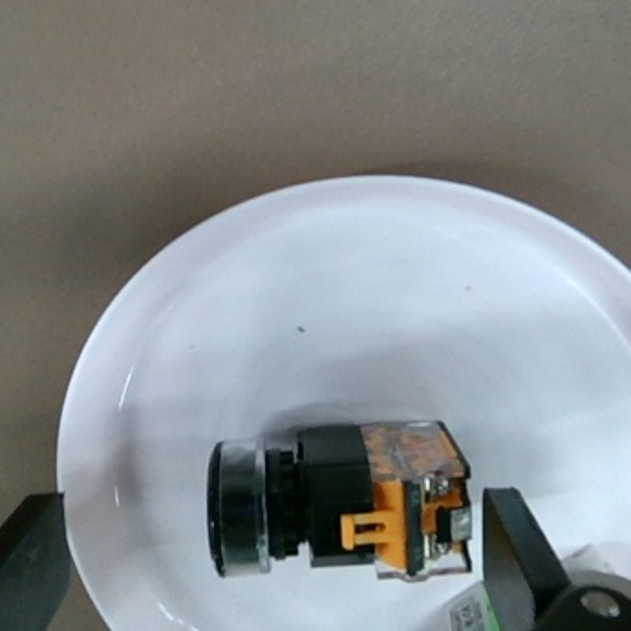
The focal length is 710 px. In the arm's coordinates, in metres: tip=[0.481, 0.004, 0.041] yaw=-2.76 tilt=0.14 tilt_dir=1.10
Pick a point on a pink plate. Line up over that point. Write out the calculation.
Pink plate: pixel (390, 280)
Going straight down, the gripper lands at: (290, 445)
Offset right in the picture ≈ 0.026 m
Offset up in the picture ≈ 0.041 m
Picture right, in the arm's axes = (cos(yaw), sin(yaw)) = (cos(-2.76), sin(-2.76)) = (-0.928, -0.372)
Picture up, in the arm's axes = (-sin(yaw), cos(yaw)) = (0.372, -0.928)
Move = offset right · picture right + offset up · picture up = 0.026 · (-0.928, -0.372) + 0.041 · (0.372, -0.928) = (-0.009, -0.048) m
New position = tip + move = (0.481, 0.004) + (-0.009, -0.048) = (0.472, -0.044) m
Distance to move = √((-0.009)² + (-0.048)²) = 0.049 m
Already lined up (within 0.02 m)? 0.049 ≥ 0.02, so no
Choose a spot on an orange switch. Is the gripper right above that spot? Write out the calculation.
Orange switch: pixel (335, 503)
Going straight down, the gripper lands at: (290, 445)
Offset right in the picture ≈ 0.013 m
Offset up in the picture ≈ -0.008 m
Picture right, in the arm's axes = (cos(yaw), sin(yaw)) = (cos(-2.76), sin(-2.76)) = (-0.928, -0.372)
Picture up, in the arm's axes = (-sin(yaw), cos(yaw)) = (0.372, -0.928)
Move = offset right · picture right + offset up · picture up = 0.013 · (-0.928, -0.372) + (-0.008) · (0.372, -0.928) = (-0.015, 0.003) m
New position = tip + move = (0.481, 0.004) + (-0.015, 0.003) = (0.466, 0.007) m
Distance to move = √((-0.015)² + 0.003²) = 0.015 m
Lined up (within 0.02 m)? 0.015 < 0.02, so yes
